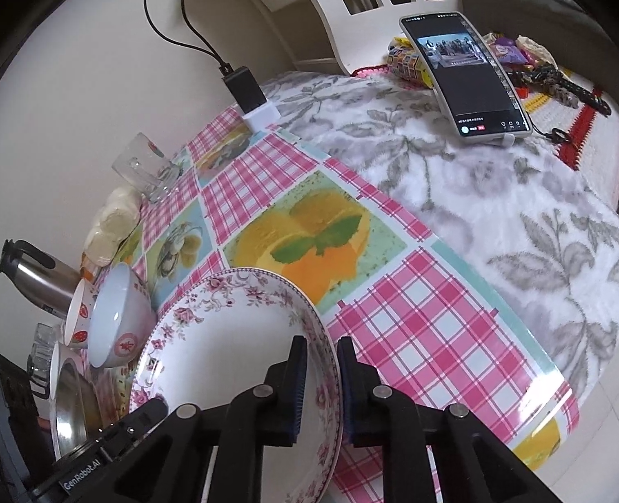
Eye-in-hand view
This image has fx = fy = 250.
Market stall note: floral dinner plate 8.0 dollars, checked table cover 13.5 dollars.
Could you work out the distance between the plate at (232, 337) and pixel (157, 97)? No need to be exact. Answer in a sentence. The straight-line distance between the plate at (232, 337) and pixel (157, 97) is 57 cm.
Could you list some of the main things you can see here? A plate, bowls, a phone, a glass mug and a kettle
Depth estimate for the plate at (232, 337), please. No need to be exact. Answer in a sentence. As far as I can tell, the plate at (232, 337) is 16 cm from the camera.
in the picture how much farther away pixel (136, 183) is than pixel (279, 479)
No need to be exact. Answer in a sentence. The range offset of pixel (136, 183) beyond pixel (279, 479) is 27 cm.
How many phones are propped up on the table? There is one phone propped up.
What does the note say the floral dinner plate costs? 8.0 dollars
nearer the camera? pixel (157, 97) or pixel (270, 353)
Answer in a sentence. Between pixel (157, 97) and pixel (270, 353), the lens is nearest to pixel (270, 353).
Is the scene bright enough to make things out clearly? Yes, it is evenly lit and most things are easy to make out.
